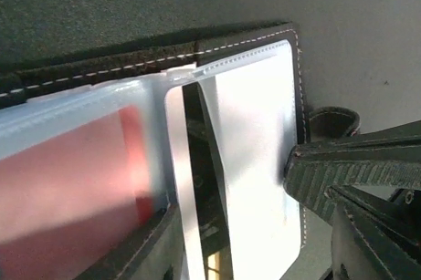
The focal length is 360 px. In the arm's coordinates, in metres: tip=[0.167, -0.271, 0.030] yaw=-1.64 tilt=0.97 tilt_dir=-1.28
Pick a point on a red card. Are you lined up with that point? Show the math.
Red card: pixel (55, 193)
Spot straight below the gripper: (216, 212)
Offset right in the picture ≈ -0.043 m
Offset up in the picture ≈ 0.019 m
Picture right, in the arm's axes = (cos(yaw), sin(yaw)) = (cos(-1.64), sin(-1.64)) = (-0.069, -0.998)
Picture up, in the arm's axes = (-sin(yaw), cos(yaw)) = (0.998, -0.069)
Move = offset right × picture right + offset up × picture up = -0.043 × (-0.069, -0.998) + 0.019 × (0.998, -0.069) = (0.022, 0.042) m
Goal = tip + move = (0.167, -0.271) + (0.022, 0.042) = (0.189, -0.229) m
Distance to move = √(0.022² + 0.042²) = 0.047 m
Lined up (within 0.02 m)? 0.047 ≥ 0.02, so no
